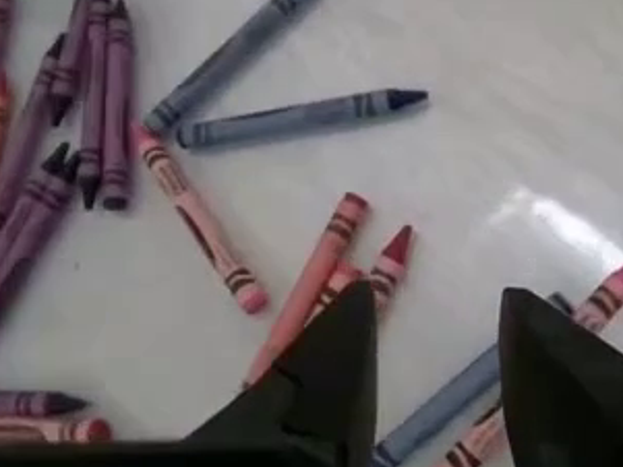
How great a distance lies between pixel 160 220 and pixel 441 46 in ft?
0.379

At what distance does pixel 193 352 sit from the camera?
222mm

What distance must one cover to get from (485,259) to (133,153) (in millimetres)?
140

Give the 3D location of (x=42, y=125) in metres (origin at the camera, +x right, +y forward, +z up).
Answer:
(-0.108, 0.279, 0.044)

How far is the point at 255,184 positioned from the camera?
0.763ft

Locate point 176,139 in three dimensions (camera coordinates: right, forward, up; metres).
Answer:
(-0.049, 0.250, 0.035)

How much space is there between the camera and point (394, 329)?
195mm

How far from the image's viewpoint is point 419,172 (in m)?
0.209

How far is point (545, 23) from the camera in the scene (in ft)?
0.679

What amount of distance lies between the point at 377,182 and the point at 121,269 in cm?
9.7

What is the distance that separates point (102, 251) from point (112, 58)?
77 mm

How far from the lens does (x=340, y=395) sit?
0.069 m

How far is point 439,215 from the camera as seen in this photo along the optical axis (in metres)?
0.201

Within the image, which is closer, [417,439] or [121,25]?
[417,439]

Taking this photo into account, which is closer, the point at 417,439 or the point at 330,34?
the point at 417,439

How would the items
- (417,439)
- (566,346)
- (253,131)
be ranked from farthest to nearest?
1. (253,131)
2. (417,439)
3. (566,346)

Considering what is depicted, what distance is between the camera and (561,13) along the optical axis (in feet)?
0.675

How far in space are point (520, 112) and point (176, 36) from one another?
142 millimetres

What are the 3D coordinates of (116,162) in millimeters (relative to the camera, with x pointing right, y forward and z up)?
(-71, 255, 27)

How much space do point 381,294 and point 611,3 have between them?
117mm

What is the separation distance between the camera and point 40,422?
9.16 inches

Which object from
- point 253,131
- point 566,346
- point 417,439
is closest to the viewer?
point 566,346
